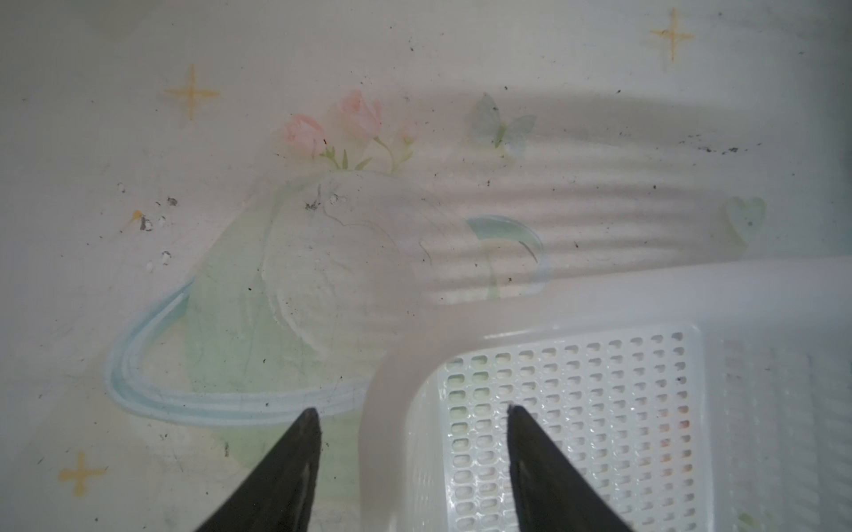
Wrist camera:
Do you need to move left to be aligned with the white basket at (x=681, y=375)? nope
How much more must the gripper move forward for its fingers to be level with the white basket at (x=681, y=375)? 0.093m
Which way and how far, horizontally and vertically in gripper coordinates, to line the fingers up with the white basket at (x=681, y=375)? right 0.193m, down 0.080m
